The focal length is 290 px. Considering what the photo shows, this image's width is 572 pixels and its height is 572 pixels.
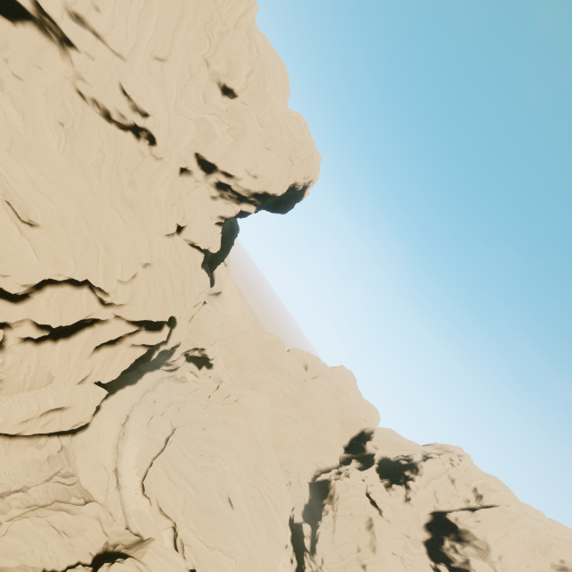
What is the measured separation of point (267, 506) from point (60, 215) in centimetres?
4564

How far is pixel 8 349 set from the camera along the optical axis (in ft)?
72.8

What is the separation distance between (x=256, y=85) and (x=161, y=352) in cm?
3955

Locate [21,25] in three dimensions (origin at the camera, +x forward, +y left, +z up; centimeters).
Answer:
(2262, 2096, 2061)

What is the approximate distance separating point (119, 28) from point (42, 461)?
130ft

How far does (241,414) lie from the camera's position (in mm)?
47406

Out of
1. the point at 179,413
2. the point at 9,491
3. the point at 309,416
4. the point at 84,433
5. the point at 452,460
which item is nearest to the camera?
the point at 9,491

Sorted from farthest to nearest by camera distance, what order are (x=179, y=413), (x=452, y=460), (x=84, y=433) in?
1. (x=452, y=460)
2. (x=179, y=413)
3. (x=84, y=433)

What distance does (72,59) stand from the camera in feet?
80.1

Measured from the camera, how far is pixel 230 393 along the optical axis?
53312 mm

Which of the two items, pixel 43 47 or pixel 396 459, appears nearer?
pixel 43 47

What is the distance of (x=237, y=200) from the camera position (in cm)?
3616

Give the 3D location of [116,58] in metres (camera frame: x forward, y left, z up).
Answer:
(26.02, 15.41, 20.69)

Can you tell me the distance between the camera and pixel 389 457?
6981 cm

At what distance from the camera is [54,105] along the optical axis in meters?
24.7

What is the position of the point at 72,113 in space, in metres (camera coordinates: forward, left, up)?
(25.31, 18.87, 15.31)

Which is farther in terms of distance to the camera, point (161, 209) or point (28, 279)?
point (161, 209)

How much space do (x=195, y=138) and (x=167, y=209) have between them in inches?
319

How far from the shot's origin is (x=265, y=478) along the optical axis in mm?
44625

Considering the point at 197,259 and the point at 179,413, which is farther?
the point at 179,413

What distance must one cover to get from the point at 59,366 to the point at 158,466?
18587 millimetres

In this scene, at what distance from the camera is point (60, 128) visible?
25.0 meters

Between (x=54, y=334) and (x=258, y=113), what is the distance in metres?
32.1
